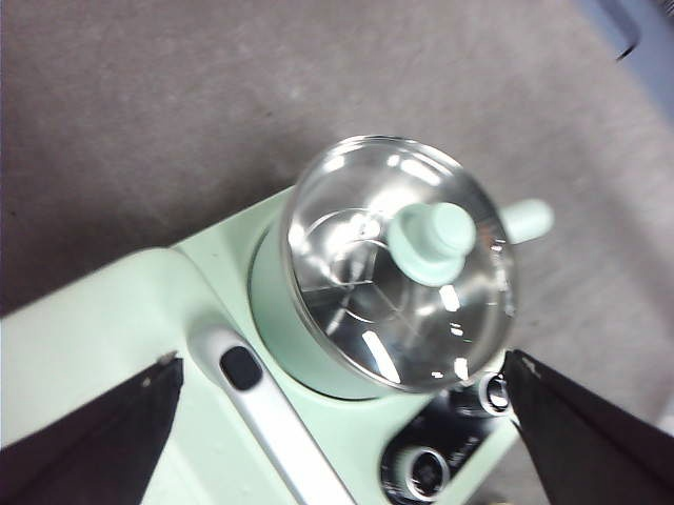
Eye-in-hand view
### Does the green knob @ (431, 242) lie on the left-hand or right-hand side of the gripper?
Right

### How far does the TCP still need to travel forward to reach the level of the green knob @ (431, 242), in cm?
12.7 centimetres

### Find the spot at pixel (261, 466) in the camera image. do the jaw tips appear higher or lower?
Higher

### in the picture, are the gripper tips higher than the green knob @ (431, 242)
No

